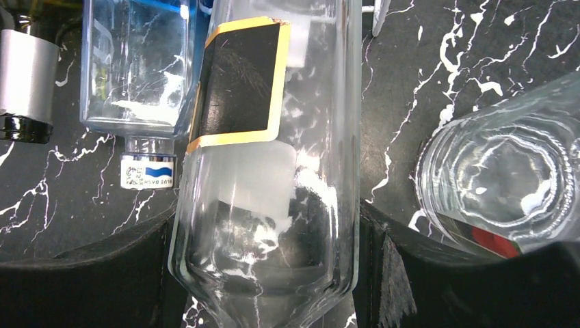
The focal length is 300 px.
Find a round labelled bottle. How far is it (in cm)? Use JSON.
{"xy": [265, 251], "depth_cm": 9.1}
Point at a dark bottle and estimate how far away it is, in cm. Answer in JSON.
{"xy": [37, 20], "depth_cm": 19.1}
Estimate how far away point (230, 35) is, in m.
0.112
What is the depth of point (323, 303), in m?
0.096
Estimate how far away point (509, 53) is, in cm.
20.3
